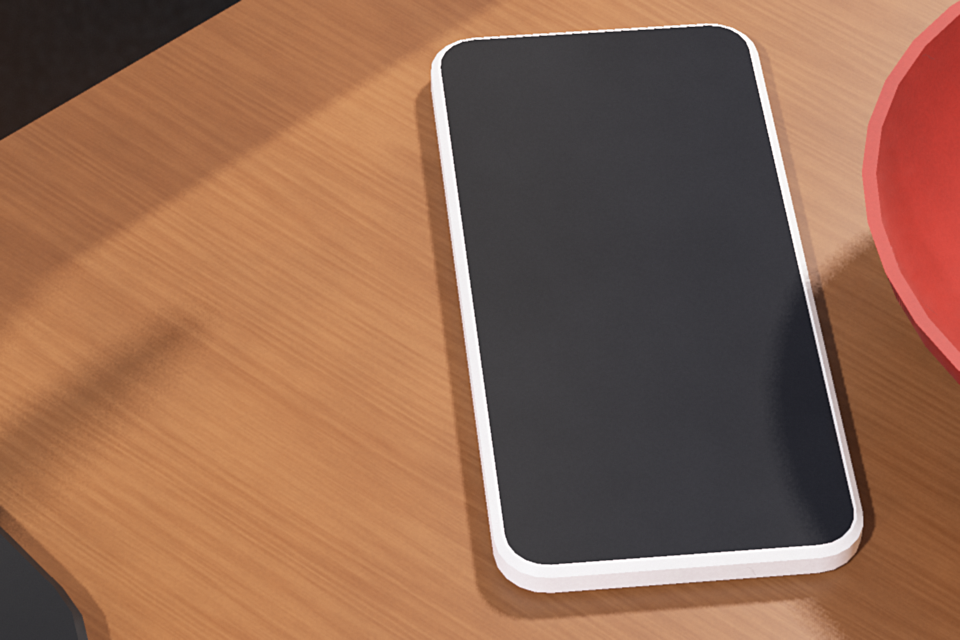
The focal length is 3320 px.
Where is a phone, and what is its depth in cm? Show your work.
Location: (638, 313)
Opposite edges: (464, 329), (809, 283)
Size in the image = sqrt((809 - 464)^2 + (329 - 283)^2) = 348 px
Actual size: about 7.6 cm
Distance = focal length * actual size / size in the image = 3320 * 7.6 / 348 = 72.5 cm
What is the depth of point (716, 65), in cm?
76.9
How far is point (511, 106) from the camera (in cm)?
75.9
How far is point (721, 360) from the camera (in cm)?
70.9
